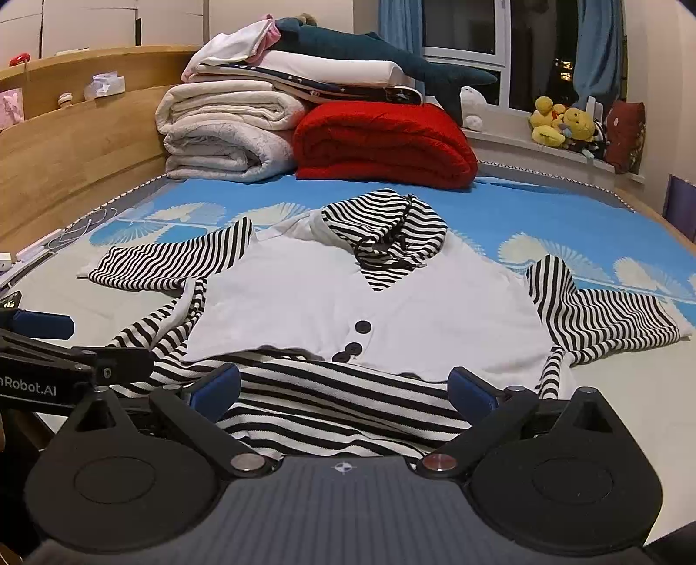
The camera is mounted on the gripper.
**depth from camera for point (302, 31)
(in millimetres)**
921

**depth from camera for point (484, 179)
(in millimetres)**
1034

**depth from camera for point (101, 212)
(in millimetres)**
846

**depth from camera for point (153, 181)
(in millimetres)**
1094

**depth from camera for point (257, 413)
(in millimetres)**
268

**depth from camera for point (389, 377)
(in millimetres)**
286

